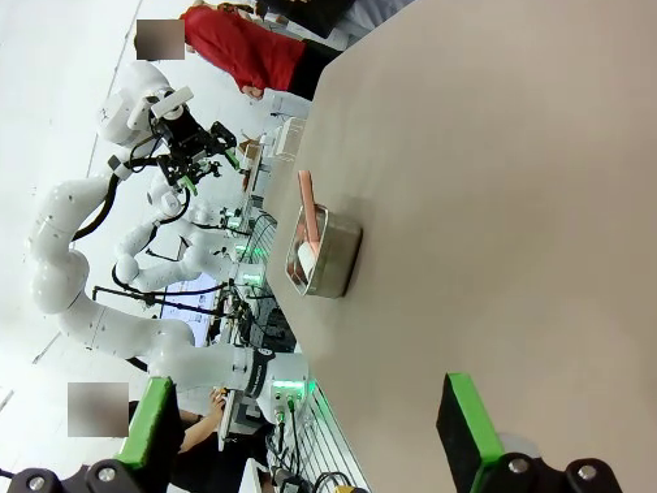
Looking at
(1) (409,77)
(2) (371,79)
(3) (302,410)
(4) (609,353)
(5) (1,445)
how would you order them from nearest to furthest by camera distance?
(4) (609,353), (1) (409,77), (2) (371,79), (3) (302,410), (5) (1,445)

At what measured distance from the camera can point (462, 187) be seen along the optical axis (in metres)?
0.427

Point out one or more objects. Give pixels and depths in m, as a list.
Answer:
- table (552,137): 0.318 m

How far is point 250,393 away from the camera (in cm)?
112.4

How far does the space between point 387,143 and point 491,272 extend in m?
0.332

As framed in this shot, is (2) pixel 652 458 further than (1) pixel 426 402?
No

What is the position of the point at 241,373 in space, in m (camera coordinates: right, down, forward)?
(-0.210, 0.306, 1.090)

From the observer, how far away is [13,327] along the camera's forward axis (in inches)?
159.39

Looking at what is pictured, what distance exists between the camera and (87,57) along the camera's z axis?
145.36 inches

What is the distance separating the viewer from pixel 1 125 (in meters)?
3.599

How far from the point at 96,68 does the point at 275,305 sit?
3.078 m

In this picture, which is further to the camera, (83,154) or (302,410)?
(83,154)

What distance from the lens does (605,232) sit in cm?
25.3

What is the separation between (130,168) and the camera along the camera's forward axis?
918 millimetres

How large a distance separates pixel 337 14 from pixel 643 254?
6.300ft

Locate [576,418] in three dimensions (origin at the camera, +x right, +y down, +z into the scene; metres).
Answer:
(0.146, 0.099, 0.236)

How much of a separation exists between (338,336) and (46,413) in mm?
3992

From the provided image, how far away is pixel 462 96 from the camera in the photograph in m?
0.466
